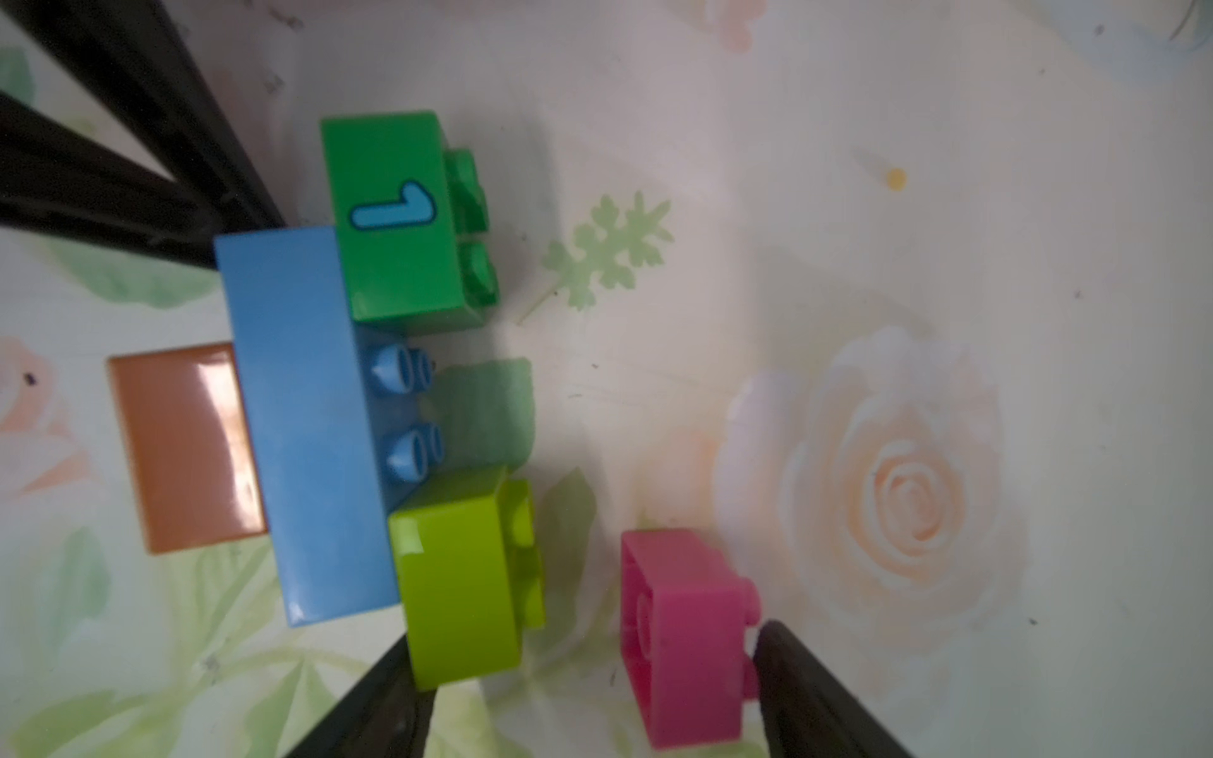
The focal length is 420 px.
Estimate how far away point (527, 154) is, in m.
0.108
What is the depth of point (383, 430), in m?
0.081
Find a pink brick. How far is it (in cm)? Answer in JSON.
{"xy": [688, 611], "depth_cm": 8.3}
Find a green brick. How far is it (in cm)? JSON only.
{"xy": [419, 272], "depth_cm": 7.7}
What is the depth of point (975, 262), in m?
0.126
